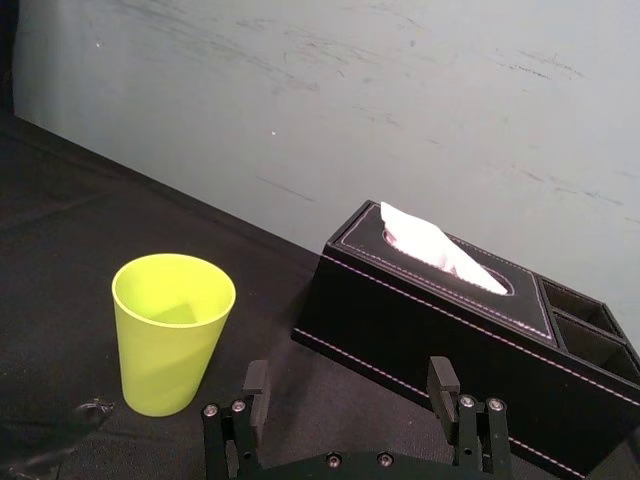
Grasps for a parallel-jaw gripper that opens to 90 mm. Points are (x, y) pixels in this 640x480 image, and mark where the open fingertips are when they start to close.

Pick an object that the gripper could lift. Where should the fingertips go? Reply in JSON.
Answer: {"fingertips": [[88, 320], [243, 334]]}

